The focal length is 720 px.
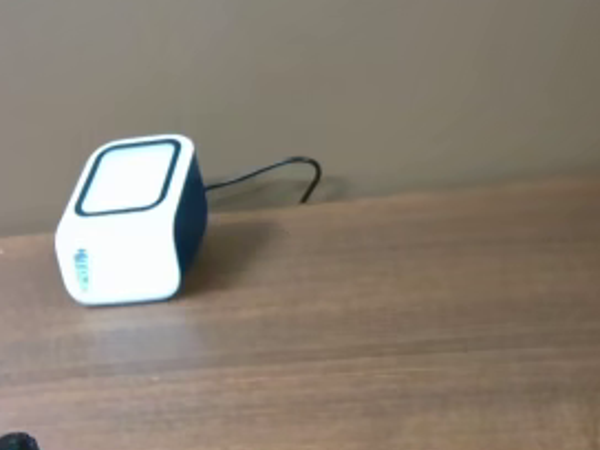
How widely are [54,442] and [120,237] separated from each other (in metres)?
0.154

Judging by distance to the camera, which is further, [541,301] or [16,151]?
[16,151]

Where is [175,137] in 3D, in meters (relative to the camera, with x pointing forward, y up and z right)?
(0.592, 0.070, -0.098)

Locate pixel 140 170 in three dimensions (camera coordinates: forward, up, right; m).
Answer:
(0.569, 0.042, -0.120)

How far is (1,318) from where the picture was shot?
1.854ft

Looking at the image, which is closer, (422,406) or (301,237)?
(422,406)

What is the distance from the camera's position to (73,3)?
616 mm

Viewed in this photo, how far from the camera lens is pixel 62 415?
1.446ft

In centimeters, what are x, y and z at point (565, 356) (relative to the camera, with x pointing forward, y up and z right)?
(39.1, -7.4, 15.0)

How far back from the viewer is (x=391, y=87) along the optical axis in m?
0.606

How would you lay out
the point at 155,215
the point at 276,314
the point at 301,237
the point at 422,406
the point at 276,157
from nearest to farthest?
the point at 422,406 < the point at 276,314 < the point at 155,215 < the point at 301,237 < the point at 276,157

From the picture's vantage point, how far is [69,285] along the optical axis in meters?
0.547

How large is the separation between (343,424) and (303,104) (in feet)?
1.057

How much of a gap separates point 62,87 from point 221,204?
171 mm

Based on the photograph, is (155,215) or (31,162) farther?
(31,162)

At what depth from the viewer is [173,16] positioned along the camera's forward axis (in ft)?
1.996

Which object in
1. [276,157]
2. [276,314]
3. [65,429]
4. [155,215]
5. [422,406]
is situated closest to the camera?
[422,406]

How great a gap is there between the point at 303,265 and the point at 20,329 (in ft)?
0.681

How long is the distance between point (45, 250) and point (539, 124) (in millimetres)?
449

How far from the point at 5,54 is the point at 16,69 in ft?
0.049

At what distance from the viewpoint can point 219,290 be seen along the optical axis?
0.537 meters

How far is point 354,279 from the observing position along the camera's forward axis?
0.516 meters

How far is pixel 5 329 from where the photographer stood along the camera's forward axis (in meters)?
0.550
